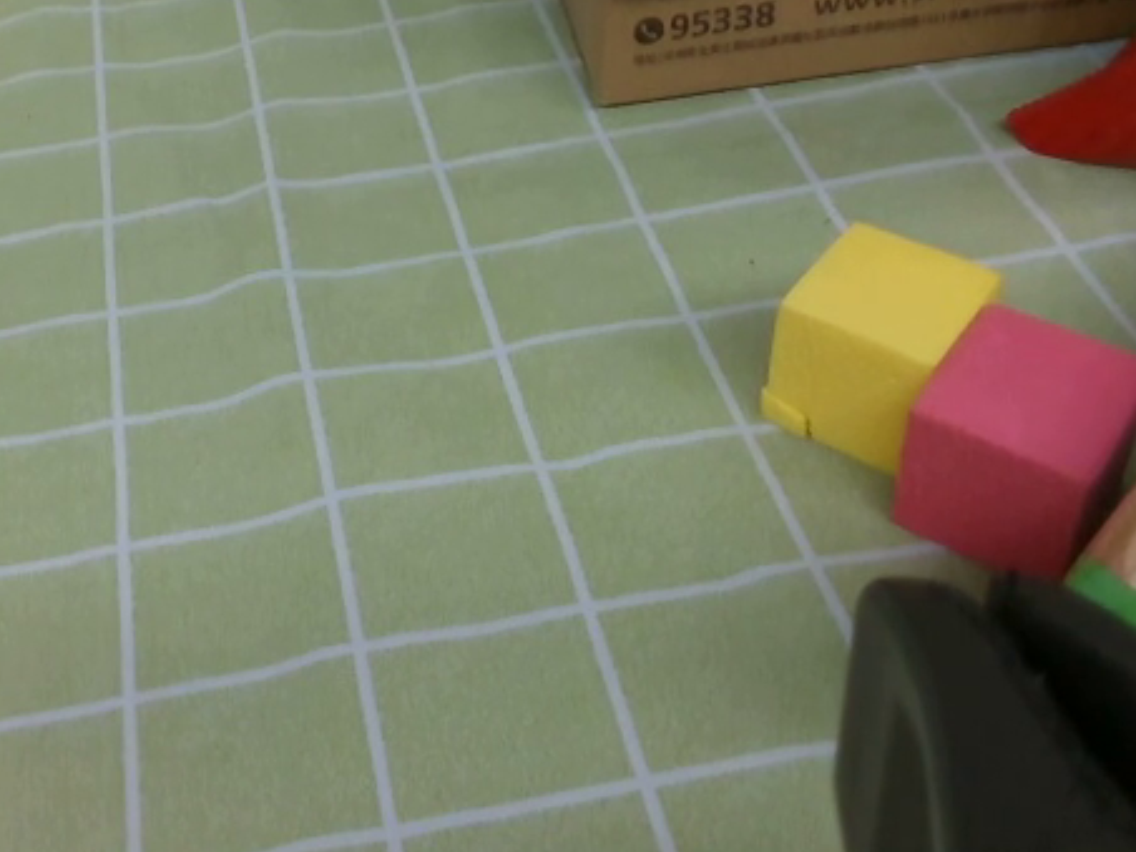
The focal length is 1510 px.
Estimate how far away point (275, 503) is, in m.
0.350
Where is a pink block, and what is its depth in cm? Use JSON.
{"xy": [1021, 428], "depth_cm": 29.8}
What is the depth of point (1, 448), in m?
0.375
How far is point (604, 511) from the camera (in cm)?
33.9
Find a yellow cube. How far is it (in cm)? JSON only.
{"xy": [883, 307], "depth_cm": 32.8}
